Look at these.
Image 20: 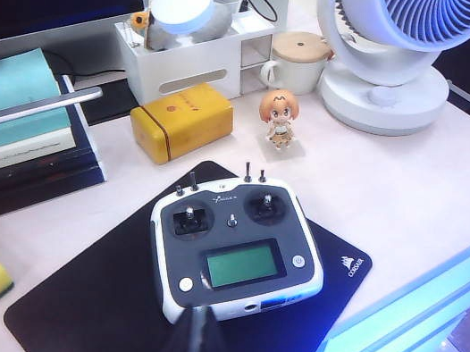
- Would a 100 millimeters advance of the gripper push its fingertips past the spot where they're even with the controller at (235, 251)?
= Nope.
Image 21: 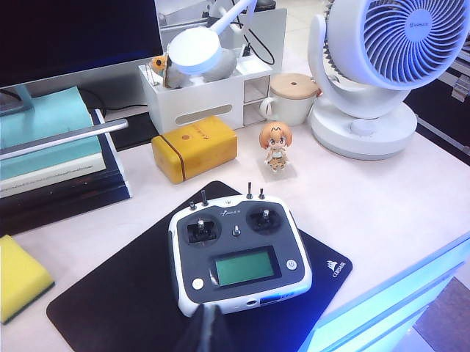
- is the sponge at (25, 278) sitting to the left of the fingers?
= Yep.
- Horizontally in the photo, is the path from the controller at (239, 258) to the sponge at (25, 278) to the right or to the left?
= left
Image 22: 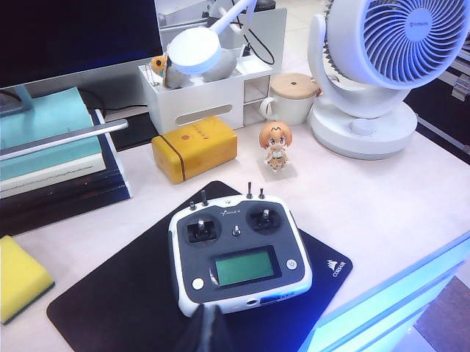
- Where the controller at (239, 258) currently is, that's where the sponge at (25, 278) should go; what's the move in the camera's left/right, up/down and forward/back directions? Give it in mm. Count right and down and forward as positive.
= [+268, -25, +1]
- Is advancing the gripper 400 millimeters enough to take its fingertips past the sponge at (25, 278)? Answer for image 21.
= Yep.
